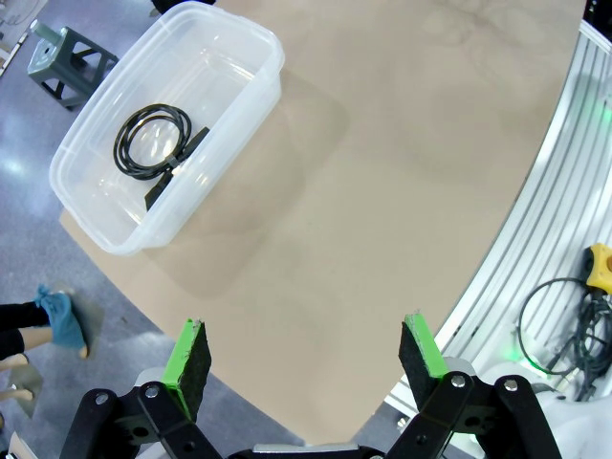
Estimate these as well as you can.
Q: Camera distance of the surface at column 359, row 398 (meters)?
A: It's 0.417 meters away.
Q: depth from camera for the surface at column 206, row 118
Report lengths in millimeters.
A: Approximately 484 millimeters.
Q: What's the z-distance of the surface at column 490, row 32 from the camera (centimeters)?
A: Estimated at 45.1 centimeters.
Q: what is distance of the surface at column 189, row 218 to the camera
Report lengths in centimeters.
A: I'd estimate 47.6 centimeters.
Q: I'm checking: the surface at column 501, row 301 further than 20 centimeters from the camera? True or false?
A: True
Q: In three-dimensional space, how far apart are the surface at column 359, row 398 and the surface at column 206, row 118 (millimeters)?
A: About 451 millimeters.
